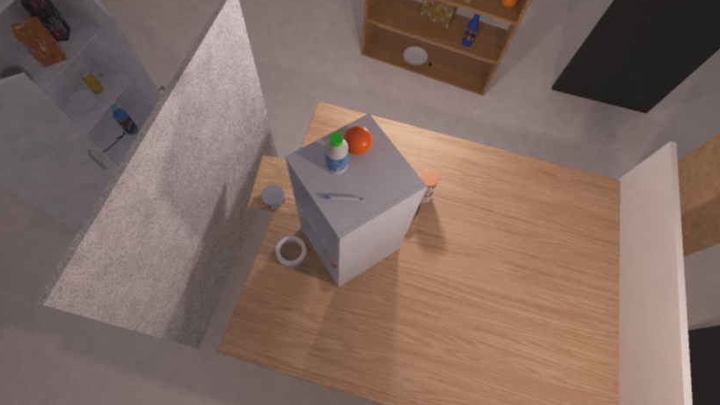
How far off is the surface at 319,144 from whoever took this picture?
Approximately 104 centimetres.
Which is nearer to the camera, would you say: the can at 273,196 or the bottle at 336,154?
The bottle.
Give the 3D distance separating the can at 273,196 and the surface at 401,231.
Approximately 51 centimetres.
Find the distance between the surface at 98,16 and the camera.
Approximately 162 centimetres.
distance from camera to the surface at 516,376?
Approximately 130 centimetres.
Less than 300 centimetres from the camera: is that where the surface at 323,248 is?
Yes.
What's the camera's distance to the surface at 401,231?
Approximately 124 centimetres.
